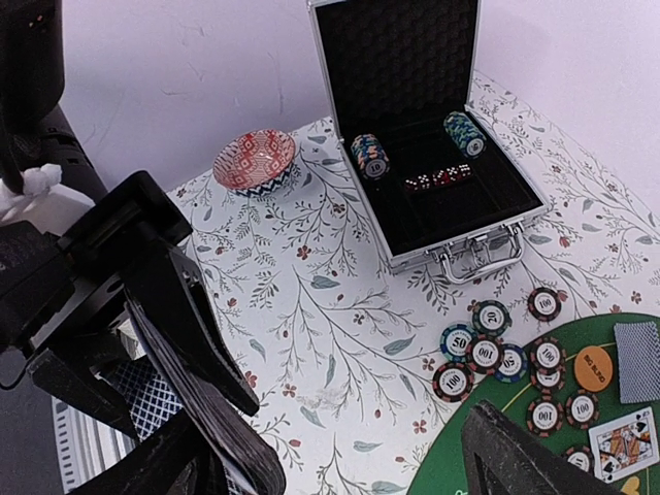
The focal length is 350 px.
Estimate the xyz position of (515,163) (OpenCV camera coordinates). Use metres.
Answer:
(0.236, -0.106, 0.403)

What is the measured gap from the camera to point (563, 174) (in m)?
0.417

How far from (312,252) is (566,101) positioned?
45.1cm

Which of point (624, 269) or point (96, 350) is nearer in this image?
point (96, 350)

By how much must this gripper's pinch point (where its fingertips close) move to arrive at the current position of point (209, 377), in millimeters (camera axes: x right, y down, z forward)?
(-43, -7, 16)

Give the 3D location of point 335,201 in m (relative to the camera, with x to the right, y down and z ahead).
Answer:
(0.005, -0.058, 0.457)

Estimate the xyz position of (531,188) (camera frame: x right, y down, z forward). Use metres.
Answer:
(0.244, -0.070, 0.378)

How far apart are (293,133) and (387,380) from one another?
0.408 metres

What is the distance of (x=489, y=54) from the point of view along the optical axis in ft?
1.751

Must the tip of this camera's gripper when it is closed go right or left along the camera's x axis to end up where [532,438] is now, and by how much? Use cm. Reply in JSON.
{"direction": "right", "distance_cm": 4.7}

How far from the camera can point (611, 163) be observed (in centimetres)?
39.9

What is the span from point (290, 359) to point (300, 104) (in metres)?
0.450

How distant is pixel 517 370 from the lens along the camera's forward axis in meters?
0.294

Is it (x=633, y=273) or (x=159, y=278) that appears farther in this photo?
(x=633, y=273)

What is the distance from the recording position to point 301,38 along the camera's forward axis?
1.657 feet

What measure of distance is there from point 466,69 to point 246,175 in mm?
348

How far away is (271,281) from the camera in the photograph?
407 millimetres

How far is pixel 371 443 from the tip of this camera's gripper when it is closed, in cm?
23.8

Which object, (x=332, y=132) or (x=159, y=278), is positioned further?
(x=332, y=132)

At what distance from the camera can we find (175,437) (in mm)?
76

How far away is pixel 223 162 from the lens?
0.474 m

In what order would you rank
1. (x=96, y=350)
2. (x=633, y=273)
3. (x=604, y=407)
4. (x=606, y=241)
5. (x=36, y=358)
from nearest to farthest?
(x=36, y=358) < (x=96, y=350) < (x=604, y=407) < (x=633, y=273) < (x=606, y=241)

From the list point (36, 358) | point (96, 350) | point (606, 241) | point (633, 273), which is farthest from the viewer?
point (606, 241)

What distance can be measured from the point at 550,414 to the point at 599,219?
0.265 metres

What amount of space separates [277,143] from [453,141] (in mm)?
249

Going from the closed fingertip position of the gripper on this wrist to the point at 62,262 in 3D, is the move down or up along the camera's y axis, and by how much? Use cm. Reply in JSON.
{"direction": "up", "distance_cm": 4.8}

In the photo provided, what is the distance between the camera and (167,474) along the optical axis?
2.73 inches
